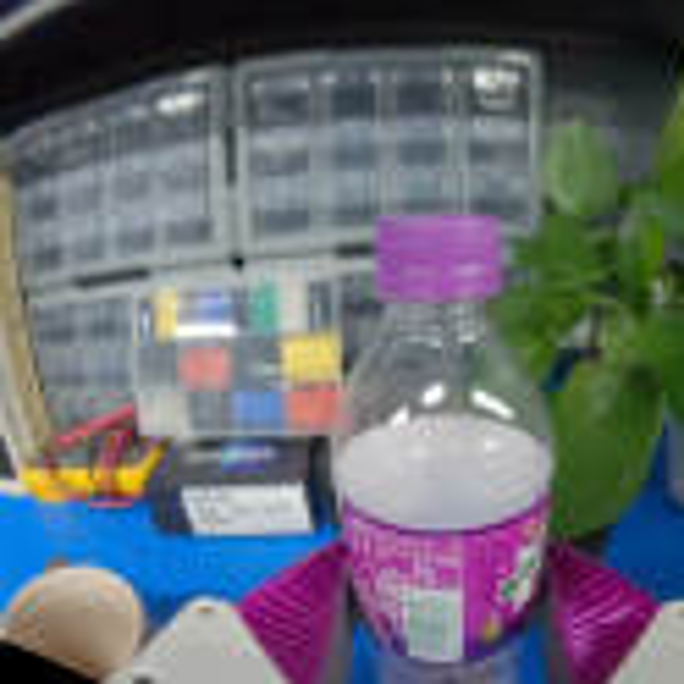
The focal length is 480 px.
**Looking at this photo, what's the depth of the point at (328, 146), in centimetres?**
Its depth is about 39.7 centimetres.

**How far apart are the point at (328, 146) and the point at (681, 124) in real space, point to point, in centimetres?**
Straight line: 28.3 centimetres.

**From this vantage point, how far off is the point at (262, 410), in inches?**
Somewhere near 15.7 inches.

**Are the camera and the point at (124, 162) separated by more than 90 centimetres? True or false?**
false

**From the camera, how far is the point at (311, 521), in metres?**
I'd estimate 0.358 metres.

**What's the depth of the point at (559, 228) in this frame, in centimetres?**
The camera is 23.5 centimetres from the point at (559, 228).

